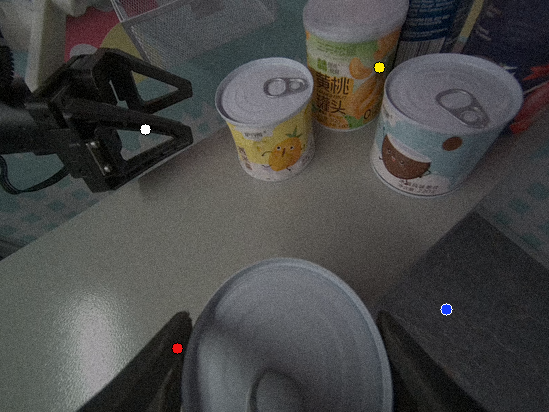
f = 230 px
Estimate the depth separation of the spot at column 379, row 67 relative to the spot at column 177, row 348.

around 8.5 centimetres

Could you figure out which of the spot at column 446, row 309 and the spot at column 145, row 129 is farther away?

the spot at column 446, row 309

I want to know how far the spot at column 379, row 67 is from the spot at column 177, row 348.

around 20.6 centimetres

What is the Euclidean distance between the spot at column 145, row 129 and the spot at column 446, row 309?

around 54.9 centimetres

